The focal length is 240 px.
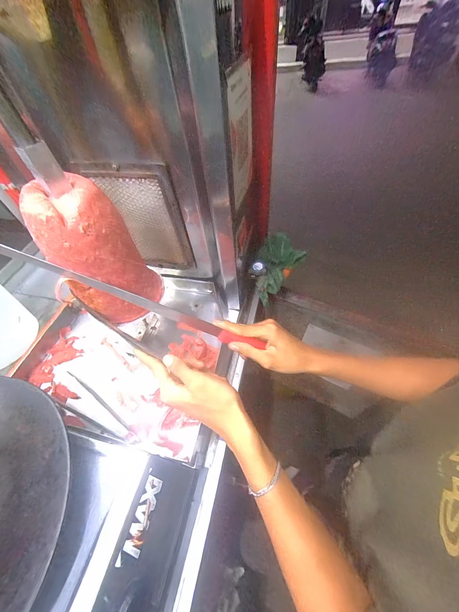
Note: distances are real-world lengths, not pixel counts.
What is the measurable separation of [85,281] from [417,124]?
1.843 feet

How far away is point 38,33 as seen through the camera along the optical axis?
272mm

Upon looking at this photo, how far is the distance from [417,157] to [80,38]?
20.50 inches

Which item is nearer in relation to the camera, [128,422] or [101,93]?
[101,93]

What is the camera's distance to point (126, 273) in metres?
0.345

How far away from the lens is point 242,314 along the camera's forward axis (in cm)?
54.1

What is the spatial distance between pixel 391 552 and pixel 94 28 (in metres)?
0.611

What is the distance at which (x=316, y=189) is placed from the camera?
538mm

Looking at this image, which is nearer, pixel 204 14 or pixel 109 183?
pixel 204 14

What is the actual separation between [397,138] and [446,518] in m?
0.524

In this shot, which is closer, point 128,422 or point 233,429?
point 233,429

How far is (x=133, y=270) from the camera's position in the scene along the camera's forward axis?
0.358 meters

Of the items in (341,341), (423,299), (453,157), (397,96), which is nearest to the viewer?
(397,96)

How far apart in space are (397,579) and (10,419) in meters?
0.473

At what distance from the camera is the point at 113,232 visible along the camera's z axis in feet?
1.012

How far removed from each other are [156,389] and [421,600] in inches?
15.26

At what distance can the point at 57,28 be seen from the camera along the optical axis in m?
0.262

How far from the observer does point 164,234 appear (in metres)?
0.453

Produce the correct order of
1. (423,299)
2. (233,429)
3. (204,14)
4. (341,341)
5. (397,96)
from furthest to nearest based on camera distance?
(341,341) > (423,299) > (397,96) > (233,429) > (204,14)

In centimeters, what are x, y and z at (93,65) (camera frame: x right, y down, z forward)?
(-15.8, -27.9, 28.1)

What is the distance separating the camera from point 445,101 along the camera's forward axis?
1.134 ft

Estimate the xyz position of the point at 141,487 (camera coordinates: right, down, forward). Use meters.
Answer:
(-0.115, 0.236, 0.315)

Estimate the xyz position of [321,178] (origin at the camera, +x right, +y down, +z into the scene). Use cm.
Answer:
(19.8, -27.4, 52.0)
